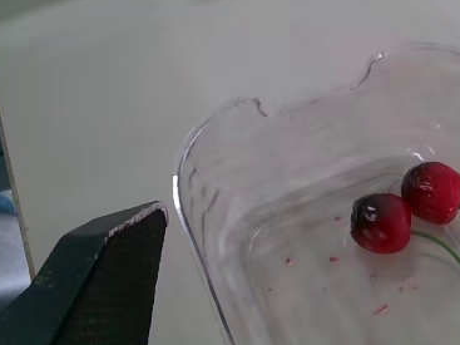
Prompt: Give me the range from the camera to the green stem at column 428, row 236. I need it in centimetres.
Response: about 25 cm

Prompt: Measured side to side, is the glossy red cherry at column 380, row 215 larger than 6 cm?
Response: no

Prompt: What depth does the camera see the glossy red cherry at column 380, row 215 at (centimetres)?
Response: about 24 cm

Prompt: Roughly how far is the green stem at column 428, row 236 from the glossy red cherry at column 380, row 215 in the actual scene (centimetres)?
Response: about 3 cm

